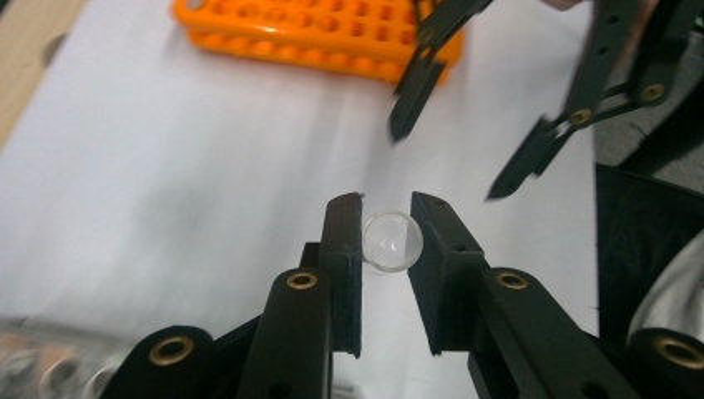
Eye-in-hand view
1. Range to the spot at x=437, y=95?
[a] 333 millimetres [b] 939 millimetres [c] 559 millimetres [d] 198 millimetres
[a] 333 millimetres
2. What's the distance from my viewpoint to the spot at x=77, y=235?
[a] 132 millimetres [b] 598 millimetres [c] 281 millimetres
[c] 281 millimetres
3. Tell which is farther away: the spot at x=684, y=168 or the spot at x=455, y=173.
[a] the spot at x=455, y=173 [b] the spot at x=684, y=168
[b] the spot at x=684, y=168
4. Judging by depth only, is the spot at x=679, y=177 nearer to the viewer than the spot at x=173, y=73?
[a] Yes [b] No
[b] No
